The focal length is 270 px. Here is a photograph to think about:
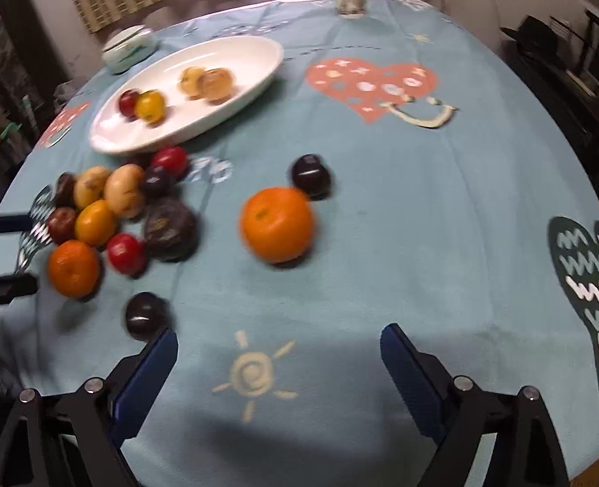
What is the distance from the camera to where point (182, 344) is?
146mm

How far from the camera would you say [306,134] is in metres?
0.225

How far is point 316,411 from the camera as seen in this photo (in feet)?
0.389

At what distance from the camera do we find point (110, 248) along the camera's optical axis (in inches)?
6.24

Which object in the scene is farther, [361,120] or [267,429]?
[361,120]

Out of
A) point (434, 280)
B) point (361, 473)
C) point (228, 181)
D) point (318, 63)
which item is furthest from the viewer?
point (318, 63)

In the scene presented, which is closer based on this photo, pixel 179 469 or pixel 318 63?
pixel 179 469

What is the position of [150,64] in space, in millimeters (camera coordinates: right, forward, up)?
(-290, 401, 366)

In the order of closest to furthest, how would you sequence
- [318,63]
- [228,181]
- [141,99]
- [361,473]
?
1. [361,473]
2. [228,181]
3. [141,99]
4. [318,63]

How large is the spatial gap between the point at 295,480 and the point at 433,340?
4.10 inches

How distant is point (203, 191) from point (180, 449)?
18.6 cm

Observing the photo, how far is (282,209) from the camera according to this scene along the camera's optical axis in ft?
0.469

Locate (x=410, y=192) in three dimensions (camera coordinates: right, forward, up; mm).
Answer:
(81, 184, 37)

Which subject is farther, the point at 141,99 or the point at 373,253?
the point at 141,99

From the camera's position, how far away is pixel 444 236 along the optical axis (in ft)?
0.535

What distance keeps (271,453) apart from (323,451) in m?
0.026

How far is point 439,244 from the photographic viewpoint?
16.1 cm

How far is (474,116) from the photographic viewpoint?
21.7cm

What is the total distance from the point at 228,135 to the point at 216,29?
441mm

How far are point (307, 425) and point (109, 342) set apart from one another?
0.145m

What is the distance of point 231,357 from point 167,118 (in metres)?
0.268

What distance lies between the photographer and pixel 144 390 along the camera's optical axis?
0.232 ft

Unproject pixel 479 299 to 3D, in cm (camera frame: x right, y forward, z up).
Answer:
(11.0, 13.8, -3.2)
